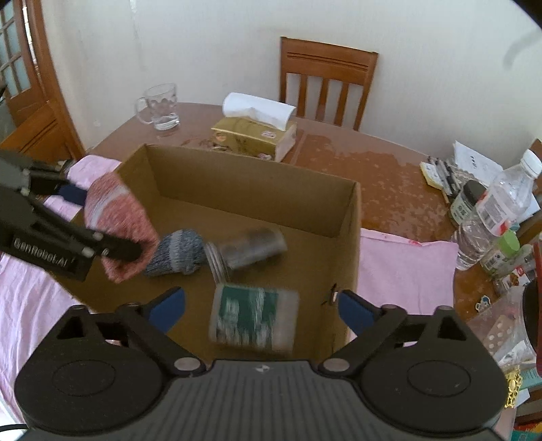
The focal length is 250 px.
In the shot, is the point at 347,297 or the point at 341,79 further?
the point at 341,79

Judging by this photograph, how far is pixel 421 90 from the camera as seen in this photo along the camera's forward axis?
75.2cm

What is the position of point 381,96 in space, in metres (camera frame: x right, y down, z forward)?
(0.490, -0.560, 0.846)

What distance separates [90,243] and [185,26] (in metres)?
1.186

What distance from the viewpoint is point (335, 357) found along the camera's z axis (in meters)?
0.060

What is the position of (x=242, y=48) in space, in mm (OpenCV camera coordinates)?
(-87, -785, 865)

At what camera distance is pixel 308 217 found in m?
0.319

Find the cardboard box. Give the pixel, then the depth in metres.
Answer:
(353, 237), 0.225 metres

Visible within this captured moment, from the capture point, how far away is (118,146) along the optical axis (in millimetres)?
492

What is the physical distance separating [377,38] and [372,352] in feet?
3.460

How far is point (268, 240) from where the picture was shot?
0.946 ft

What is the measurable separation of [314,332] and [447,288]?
0.707 feet

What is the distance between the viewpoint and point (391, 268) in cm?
31.1

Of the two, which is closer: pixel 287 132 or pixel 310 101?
pixel 287 132

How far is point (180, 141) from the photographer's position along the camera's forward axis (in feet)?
1.614

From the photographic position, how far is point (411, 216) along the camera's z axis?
1.233 ft

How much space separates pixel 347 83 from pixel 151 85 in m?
1.009

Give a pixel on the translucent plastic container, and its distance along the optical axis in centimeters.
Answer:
(253, 319), 23.1 centimeters

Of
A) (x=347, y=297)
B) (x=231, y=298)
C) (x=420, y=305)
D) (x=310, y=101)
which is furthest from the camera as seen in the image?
(x=310, y=101)
